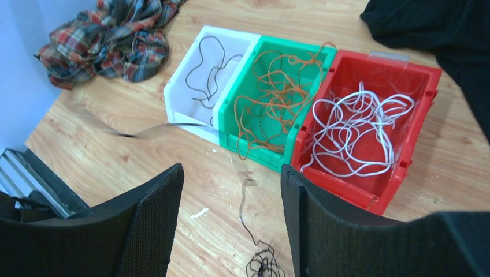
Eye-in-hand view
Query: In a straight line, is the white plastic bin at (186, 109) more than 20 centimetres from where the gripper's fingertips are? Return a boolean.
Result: true
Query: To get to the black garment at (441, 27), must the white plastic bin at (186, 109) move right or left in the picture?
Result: right
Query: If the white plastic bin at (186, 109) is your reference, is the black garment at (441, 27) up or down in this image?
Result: up
